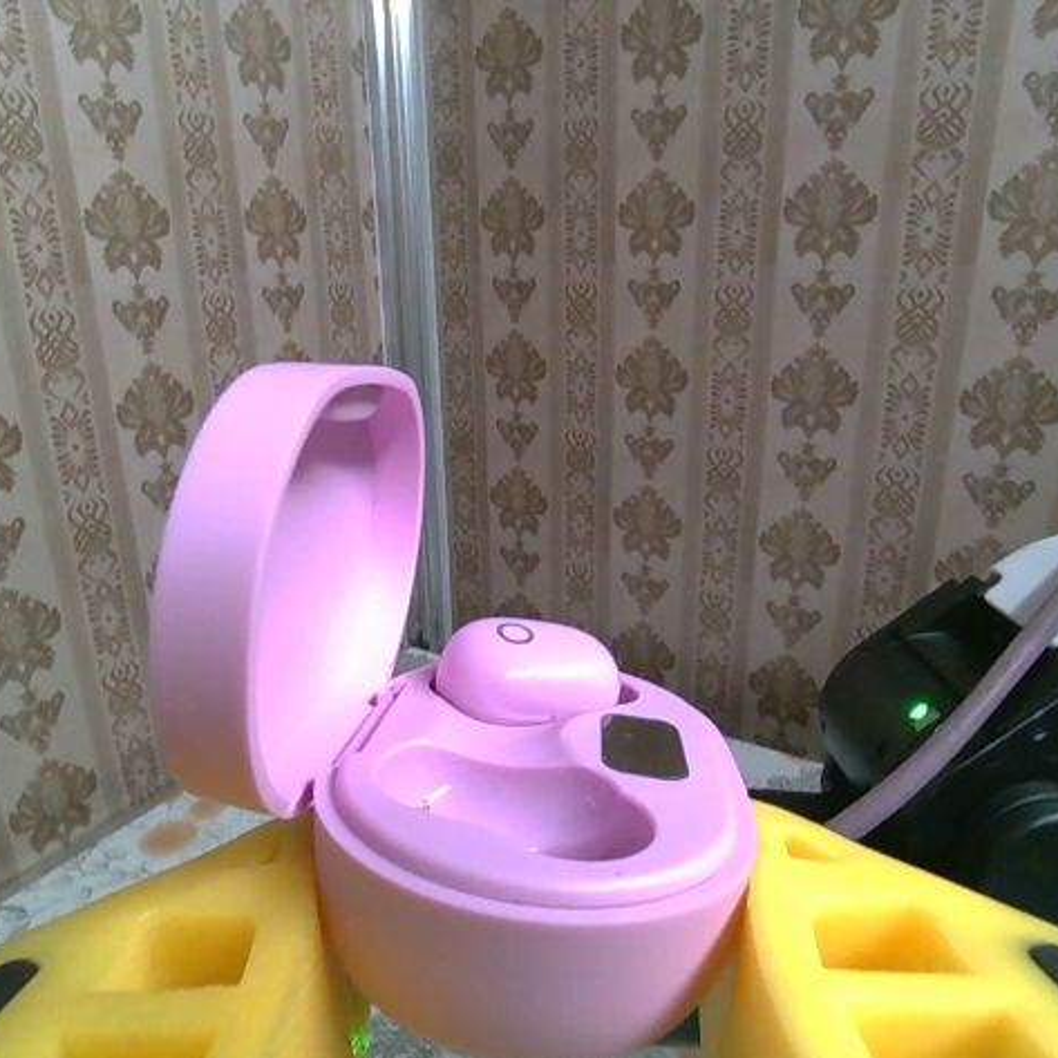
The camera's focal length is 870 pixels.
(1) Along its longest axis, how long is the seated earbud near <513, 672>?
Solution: 2.0 cm
